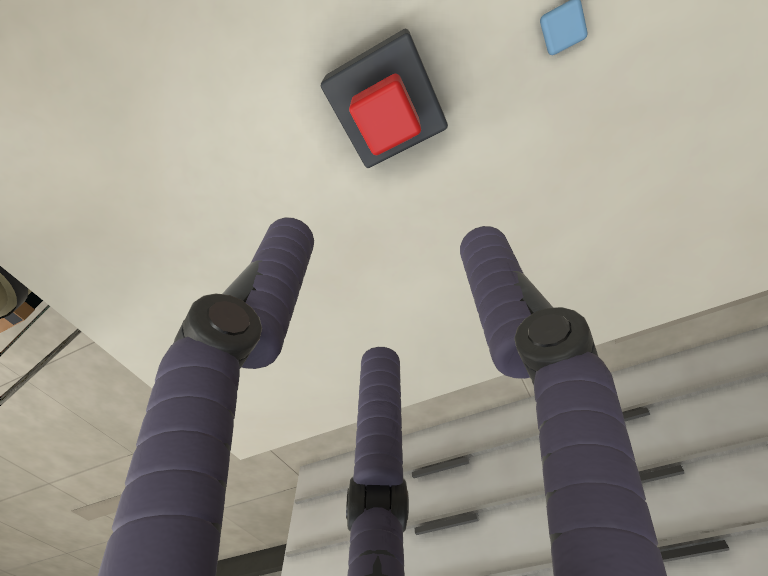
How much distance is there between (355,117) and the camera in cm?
36.5

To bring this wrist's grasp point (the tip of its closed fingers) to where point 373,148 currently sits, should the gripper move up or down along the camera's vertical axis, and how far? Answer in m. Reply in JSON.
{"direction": "up", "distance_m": 0.127}

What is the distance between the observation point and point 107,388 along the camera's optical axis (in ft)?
5.94

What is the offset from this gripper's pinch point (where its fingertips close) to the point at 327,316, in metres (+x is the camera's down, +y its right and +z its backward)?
(0.034, -0.078, -0.474)

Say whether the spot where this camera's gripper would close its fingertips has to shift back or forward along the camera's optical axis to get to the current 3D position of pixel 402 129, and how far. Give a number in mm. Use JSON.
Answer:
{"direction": "forward", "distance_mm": 240}

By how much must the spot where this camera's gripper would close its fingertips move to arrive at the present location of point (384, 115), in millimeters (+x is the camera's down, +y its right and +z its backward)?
(-149, 0, -234)

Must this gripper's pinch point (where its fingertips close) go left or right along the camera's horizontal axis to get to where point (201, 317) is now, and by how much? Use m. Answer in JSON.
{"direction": "left", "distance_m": 0.033}

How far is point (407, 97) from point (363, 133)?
0.05 metres

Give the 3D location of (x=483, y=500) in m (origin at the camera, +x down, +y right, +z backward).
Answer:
(0.777, 0.364, -1.598)

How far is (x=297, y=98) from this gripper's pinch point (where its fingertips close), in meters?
0.37

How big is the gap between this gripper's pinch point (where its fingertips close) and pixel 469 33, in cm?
37.1

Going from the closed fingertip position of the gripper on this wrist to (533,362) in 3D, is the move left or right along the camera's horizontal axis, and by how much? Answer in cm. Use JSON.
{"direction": "right", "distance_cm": 2.8}

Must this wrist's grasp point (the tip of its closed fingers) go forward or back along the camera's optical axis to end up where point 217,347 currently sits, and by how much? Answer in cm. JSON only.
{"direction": "back", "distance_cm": 5.2}

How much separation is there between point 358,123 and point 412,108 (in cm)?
4.7

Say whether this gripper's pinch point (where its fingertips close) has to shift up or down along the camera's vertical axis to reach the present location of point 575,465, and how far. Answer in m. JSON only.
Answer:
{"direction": "down", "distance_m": 0.020}

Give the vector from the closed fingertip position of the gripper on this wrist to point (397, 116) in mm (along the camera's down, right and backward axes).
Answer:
(-149, 11, -234)

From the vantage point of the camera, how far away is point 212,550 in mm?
57

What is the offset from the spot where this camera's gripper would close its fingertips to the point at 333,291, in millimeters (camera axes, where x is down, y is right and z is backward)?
(-1, -67, -449)

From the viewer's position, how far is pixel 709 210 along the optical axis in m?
0.51

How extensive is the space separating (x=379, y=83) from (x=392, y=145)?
5.2 cm
